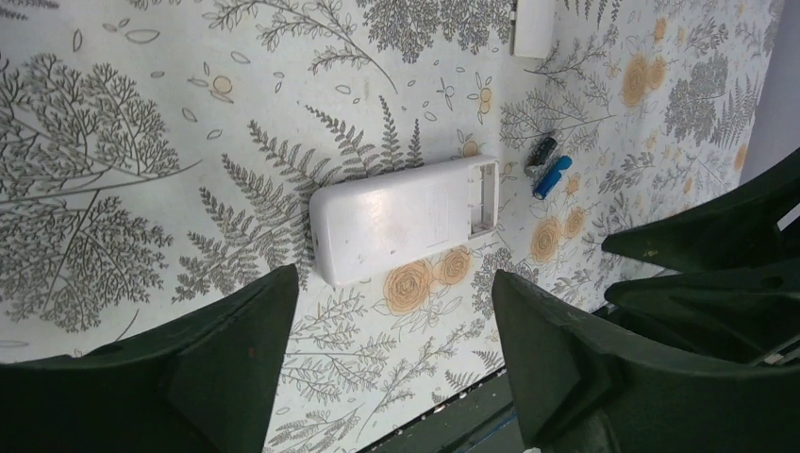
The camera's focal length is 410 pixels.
1. How far to go forward till I'm level with the small blue cylindrical battery?
Around 15.3 cm to go.
2. Measure the sideways offset of the small blue cylindrical battery from the jaws.
11.9 cm to the right or so.
